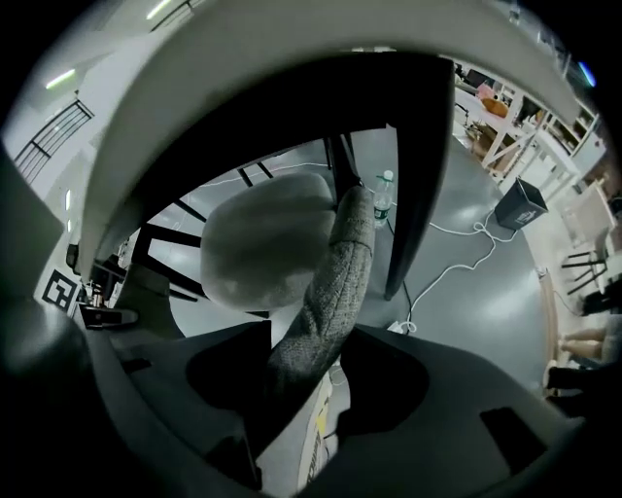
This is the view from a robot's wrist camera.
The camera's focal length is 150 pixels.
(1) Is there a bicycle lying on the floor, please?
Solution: No, there isn't.
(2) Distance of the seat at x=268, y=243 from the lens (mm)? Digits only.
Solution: 255
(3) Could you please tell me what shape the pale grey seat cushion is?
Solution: It is roughly a square with rounded corners.
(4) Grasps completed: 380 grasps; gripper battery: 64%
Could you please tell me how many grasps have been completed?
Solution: 380 grasps have been completed.
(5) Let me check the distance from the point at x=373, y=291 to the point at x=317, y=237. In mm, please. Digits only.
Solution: 531
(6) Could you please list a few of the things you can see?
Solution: Chair, plastic bottle, dark bin, white cables, railing
